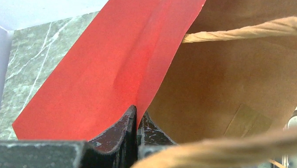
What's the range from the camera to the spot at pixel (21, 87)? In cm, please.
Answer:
around 43.0 cm
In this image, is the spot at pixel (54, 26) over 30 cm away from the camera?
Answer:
yep
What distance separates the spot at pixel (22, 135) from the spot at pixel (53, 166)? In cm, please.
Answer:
around 27.4 cm
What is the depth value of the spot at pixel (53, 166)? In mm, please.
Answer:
around 31 mm
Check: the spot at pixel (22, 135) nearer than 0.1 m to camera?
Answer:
nope
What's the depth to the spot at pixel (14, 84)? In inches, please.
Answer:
around 17.2 in
